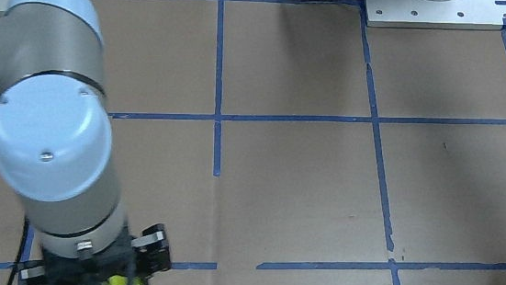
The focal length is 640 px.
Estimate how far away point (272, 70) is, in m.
1.027
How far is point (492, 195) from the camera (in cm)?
92.8
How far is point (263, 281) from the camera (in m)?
0.847
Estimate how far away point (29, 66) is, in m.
0.475
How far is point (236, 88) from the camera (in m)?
0.998
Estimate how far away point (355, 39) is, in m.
1.063
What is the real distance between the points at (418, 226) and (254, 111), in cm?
29.9
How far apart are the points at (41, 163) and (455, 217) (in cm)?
64.5
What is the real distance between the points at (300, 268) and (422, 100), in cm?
34.7
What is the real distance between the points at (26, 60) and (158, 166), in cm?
45.9
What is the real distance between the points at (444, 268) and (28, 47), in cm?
61.2
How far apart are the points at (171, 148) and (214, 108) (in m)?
0.094
